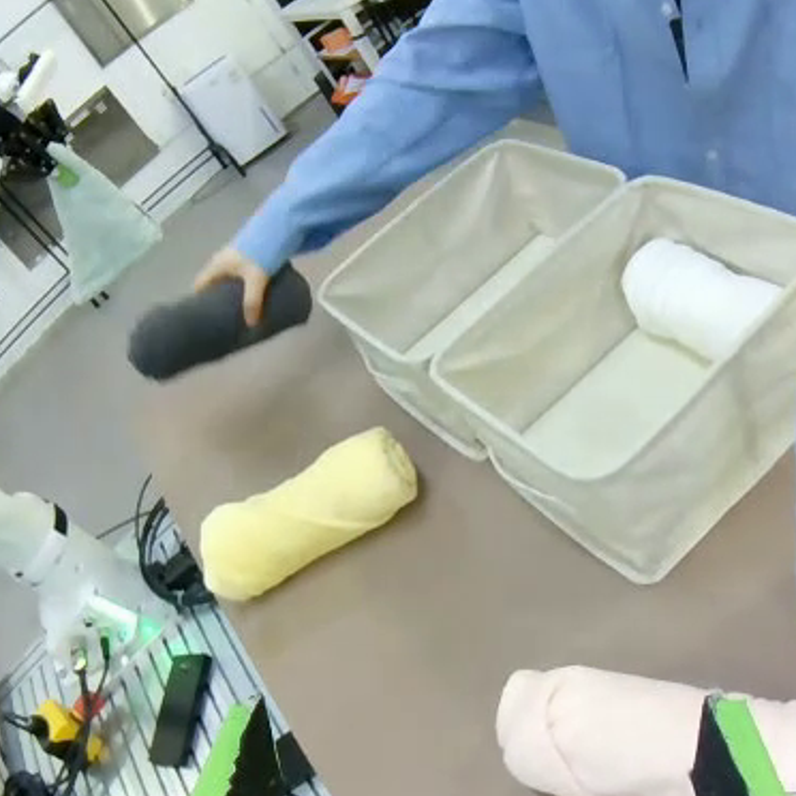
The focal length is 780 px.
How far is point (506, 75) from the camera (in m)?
0.70
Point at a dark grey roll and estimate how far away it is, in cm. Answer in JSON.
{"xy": [195, 330], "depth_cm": 74.8}
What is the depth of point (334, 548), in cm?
74.9
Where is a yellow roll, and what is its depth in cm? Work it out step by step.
Position in the image: (257, 542)
Endpoints: (287, 482), (324, 552)
Size in pixels = sqrt((324 - 287)**2 + (552 - 482)**2) = 79 px
Actual size ~ 7.5 cm
Distance from the camera = focal length * actual size / size in pixels = 780 * 7.5 / 79 = 74.1 cm
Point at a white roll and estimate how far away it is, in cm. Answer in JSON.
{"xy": [685, 298], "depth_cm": 63.3}
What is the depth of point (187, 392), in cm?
106.3
